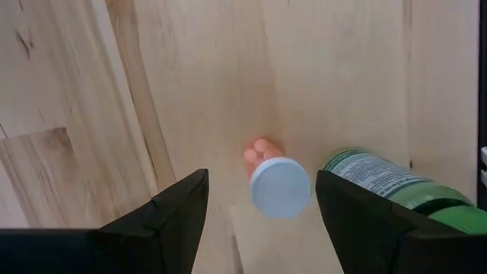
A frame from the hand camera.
To push the green bottle at pixel [384, 183] off the farther of the photo's left and right edges, which side of it do I poke, right or left?
a. right b. left
Answer: a.
Moving leftward in the image from the green bottle at pixel [384, 183], is the gripper heading away from or toward the white cap at pixel [278, 187]?
a. toward b. away from
Answer: a.
